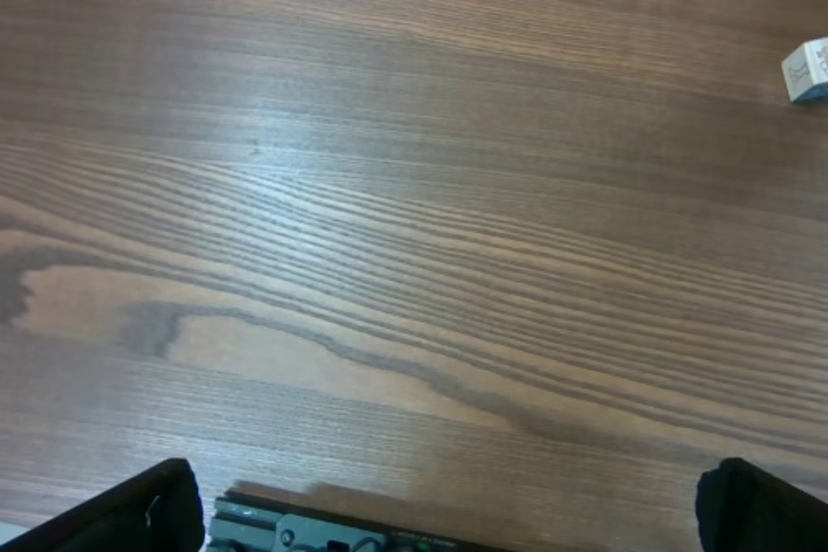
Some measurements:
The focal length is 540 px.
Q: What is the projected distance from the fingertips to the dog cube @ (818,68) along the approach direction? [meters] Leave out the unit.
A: 0.322
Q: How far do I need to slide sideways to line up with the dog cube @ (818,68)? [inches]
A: right 9.6
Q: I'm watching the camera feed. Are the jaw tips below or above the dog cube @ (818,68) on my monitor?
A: below
